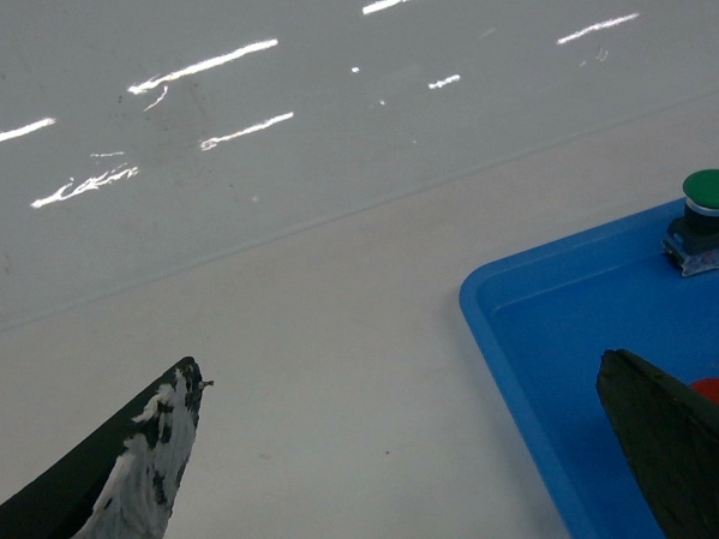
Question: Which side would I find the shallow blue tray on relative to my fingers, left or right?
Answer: right

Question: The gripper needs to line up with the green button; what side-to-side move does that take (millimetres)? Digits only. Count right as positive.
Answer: 224

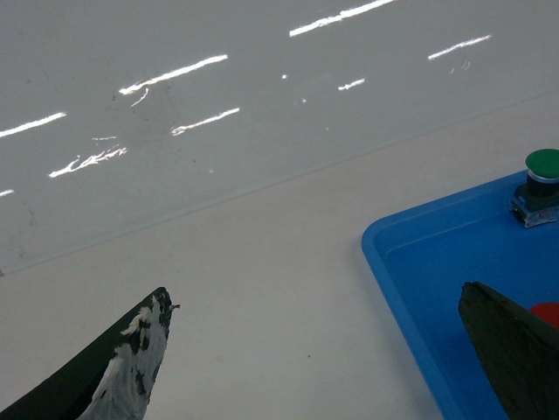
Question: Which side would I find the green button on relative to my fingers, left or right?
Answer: right

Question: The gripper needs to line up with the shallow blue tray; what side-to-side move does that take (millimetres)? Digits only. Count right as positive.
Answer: 162

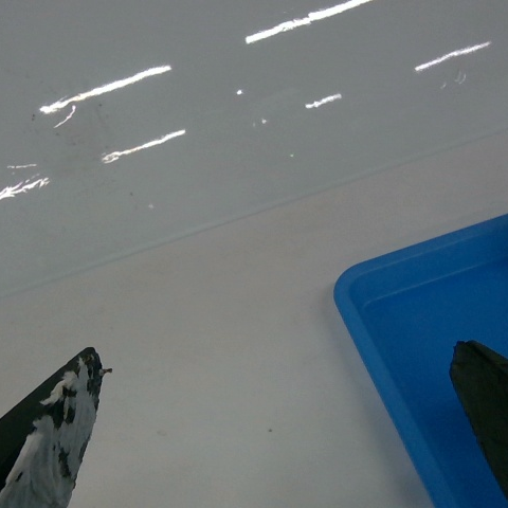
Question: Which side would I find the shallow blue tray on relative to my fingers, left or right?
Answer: right

